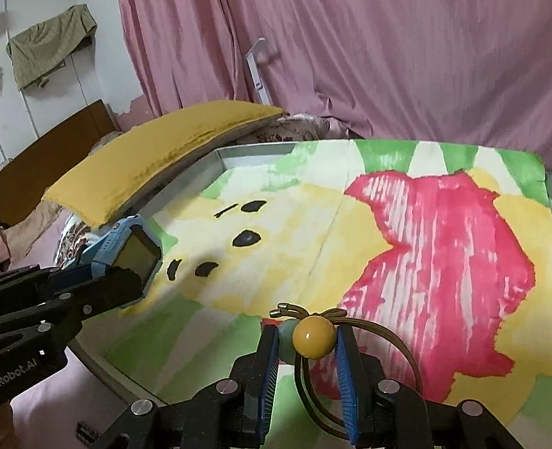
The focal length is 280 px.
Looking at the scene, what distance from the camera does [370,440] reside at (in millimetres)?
55

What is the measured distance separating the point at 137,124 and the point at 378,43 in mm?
1901

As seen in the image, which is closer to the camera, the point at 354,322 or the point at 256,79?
the point at 354,322

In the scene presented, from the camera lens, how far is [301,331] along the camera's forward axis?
0.349 feet

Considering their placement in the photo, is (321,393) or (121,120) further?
(121,120)

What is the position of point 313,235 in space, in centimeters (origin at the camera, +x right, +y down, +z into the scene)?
(2.7, 0.8, 20.2)

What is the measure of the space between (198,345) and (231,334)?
0.02 m

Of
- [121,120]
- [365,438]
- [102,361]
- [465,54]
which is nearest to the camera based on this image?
[365,438]

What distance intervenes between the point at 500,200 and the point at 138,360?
0.29 m

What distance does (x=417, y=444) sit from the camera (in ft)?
0.14

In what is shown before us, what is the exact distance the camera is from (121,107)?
2000mm

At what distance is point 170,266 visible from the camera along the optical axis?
0.701ft

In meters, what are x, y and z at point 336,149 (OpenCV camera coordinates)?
(0.055, -0.070, 0.253)

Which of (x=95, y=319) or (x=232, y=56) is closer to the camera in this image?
(x=95, y=319)

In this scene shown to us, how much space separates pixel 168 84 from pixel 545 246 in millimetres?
1897

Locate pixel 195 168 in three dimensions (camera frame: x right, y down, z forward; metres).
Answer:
(-0.088, -0.062, 0.296)

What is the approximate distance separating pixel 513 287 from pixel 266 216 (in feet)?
0.63

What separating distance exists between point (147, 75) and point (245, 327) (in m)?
1.94

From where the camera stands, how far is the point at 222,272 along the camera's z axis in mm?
192

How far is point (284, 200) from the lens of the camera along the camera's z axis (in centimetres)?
24.7

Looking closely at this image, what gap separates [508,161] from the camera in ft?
0.58

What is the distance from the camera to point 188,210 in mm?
275

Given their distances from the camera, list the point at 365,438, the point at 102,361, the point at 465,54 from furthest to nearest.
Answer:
the point at 465,54
the point at 102,361
the point at 365,438
